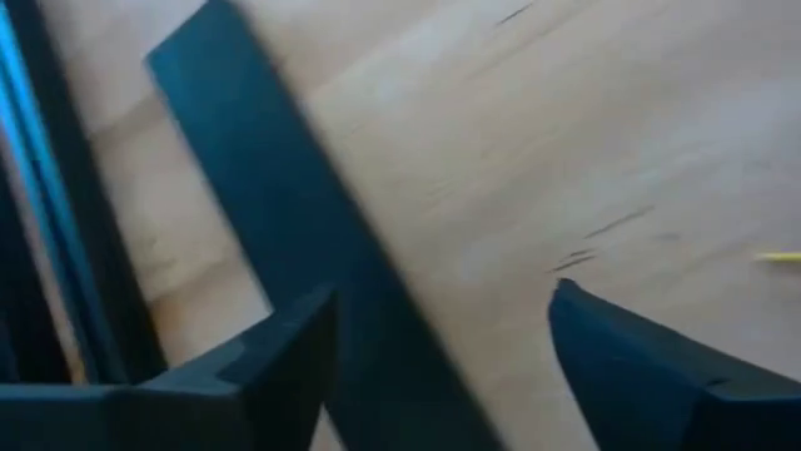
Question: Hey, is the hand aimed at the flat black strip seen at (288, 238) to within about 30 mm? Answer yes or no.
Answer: No.

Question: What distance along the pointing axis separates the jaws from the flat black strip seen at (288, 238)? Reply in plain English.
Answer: It's 58 mm.

